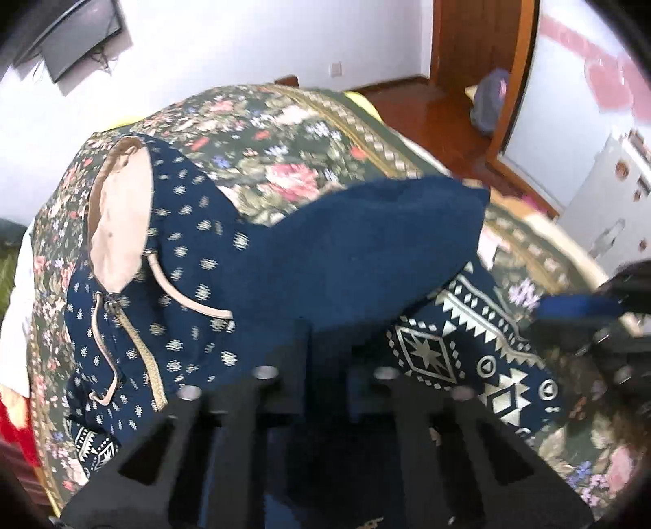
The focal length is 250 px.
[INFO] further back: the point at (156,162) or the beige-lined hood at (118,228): The point at (156,162)
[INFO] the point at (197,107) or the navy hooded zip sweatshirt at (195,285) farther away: The point at (197,107)
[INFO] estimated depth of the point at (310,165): 24 cm
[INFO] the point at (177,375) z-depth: 15 cm
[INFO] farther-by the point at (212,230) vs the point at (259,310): 4 cm
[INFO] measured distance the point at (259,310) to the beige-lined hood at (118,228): 17 cm
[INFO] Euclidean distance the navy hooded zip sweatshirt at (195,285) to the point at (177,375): 7 cm
